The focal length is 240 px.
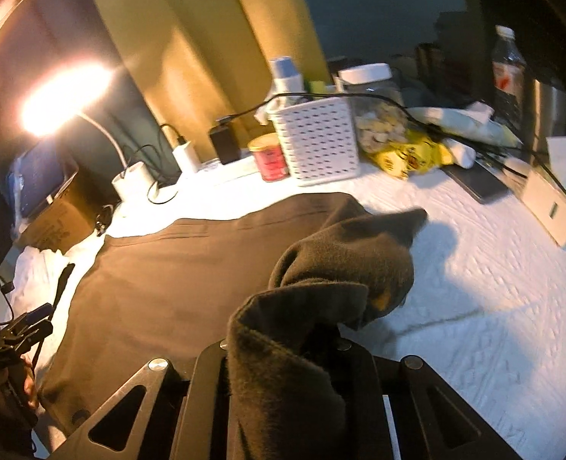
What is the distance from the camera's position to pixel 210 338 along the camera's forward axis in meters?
0.186

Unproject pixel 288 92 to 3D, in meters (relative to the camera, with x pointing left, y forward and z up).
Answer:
(-0.008, 0.282, 0.187)

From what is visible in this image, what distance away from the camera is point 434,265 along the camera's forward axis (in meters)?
0.179

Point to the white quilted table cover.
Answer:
[485,301]

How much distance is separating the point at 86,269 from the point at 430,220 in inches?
22.13

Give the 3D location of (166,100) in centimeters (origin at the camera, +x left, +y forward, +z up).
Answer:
(20.9, 34.4, 23.7)

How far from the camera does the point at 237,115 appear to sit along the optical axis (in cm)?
35.8

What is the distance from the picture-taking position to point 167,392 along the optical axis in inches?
2.16

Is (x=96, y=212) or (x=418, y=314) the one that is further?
(x=96, y=212)

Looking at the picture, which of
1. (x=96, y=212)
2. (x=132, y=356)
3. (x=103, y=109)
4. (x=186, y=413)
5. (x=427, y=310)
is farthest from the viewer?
(x=96, y=212)

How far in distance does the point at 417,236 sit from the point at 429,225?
0.022 metres

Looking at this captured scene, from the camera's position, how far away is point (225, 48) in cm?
29.3

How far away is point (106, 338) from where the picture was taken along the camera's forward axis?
0.206 meters

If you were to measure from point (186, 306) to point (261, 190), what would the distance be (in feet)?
0.672

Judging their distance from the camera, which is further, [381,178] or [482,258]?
[381,178]

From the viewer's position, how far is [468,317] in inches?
5.29

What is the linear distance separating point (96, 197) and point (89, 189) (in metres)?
0.034

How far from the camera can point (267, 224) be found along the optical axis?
271 mm
